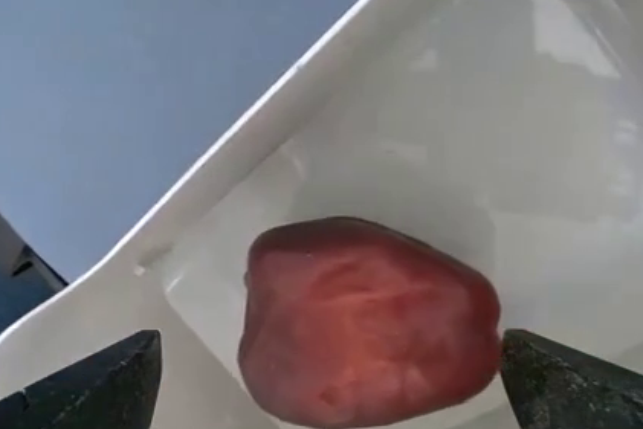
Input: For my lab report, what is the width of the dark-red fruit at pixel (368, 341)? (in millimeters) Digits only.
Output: 69
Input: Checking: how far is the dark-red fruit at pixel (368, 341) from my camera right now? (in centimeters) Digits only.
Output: 12.2
